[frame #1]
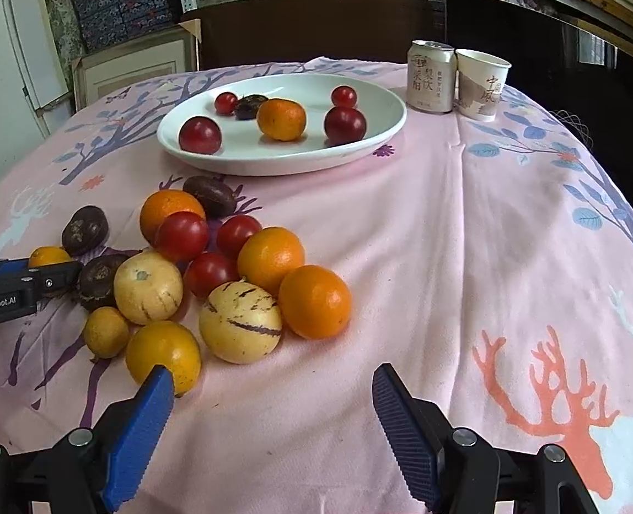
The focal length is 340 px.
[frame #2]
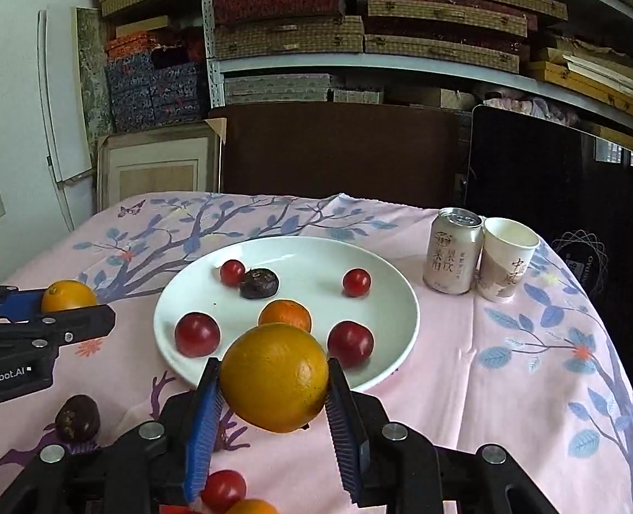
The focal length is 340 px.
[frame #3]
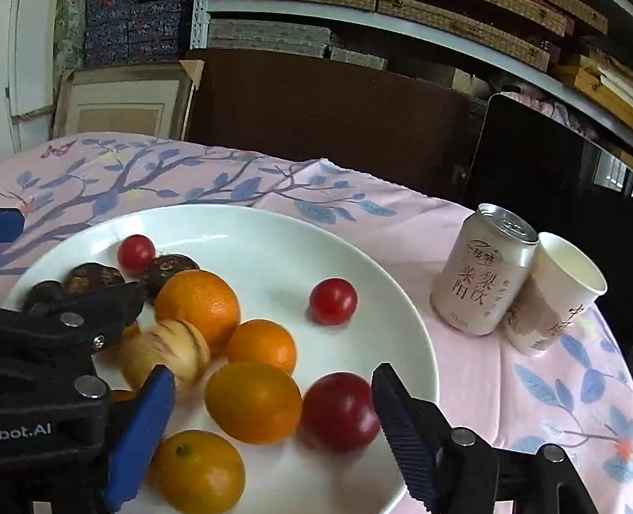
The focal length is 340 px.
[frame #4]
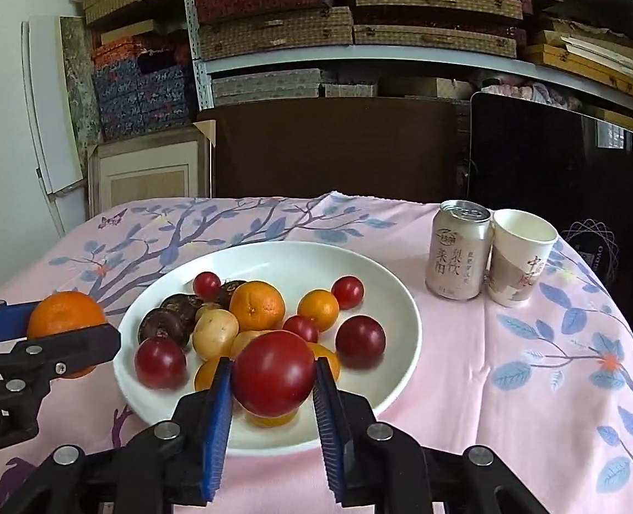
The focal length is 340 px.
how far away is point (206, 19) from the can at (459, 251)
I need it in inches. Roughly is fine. approx. 42 inches
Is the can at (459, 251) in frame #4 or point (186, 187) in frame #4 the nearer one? the can at (459, 251) in frame #4
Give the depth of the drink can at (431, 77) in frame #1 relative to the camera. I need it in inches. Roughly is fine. approx. 14 inches
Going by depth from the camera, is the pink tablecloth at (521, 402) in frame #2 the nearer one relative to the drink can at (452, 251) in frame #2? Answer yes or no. yes
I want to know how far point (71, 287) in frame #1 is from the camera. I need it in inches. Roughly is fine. approx. 7 inches
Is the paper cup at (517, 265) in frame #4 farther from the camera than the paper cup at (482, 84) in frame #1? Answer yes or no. no
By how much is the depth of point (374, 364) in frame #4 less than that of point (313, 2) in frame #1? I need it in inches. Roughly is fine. 26 inches
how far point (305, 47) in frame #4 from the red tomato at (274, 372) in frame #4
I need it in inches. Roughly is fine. approx. 43 inches
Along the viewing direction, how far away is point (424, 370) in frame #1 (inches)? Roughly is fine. approx. 6 inches
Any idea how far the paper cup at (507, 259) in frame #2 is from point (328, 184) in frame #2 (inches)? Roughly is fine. approx. 35 inches
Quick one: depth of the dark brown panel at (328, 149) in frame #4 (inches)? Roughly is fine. approx. 42 inches
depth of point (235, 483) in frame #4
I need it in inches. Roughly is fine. approx. 7 inches
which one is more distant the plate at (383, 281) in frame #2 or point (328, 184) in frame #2 point (328, 184) in frame #2
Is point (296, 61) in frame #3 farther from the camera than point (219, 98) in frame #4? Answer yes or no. no
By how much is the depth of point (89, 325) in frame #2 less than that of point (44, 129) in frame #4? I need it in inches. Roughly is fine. 34 inches
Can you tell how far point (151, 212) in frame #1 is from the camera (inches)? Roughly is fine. approx. 8 inches
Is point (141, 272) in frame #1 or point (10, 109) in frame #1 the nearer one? point (141, 272) in frame #1
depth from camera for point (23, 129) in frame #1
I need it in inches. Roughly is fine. approx. 37 inches
